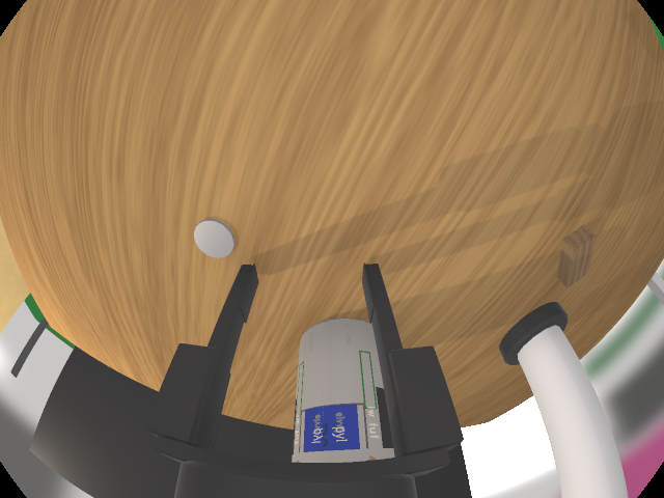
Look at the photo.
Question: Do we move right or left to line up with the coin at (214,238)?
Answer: Left

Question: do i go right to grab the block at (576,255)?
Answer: Yes

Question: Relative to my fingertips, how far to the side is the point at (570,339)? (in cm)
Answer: 40.0 centimetres to the right

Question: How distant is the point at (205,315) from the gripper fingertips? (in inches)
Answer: 3.9 inches

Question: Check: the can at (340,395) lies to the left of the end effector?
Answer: No

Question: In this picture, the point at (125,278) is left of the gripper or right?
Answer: Left

